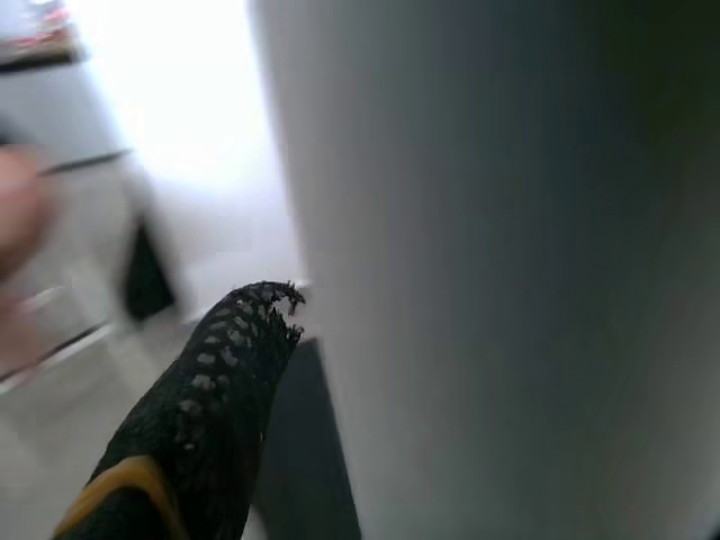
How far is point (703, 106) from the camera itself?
0.309ft

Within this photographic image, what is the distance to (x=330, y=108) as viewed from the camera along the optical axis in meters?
0.09

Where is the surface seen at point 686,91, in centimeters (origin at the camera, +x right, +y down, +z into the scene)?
(6.7, -3.5, 9.3)

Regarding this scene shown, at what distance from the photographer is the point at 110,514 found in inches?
2.45

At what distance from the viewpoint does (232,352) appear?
0.07 meters

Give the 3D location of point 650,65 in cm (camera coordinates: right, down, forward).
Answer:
(5.9, -4.0, 9.1)

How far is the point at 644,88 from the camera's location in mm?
93

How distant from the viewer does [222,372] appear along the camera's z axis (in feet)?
0.22

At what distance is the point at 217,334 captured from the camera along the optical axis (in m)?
0.07

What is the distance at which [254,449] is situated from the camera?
0.227ft

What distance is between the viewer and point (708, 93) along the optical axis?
0.305ft

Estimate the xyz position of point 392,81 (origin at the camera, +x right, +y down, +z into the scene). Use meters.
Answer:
(0.006, -0.033, 0.083)
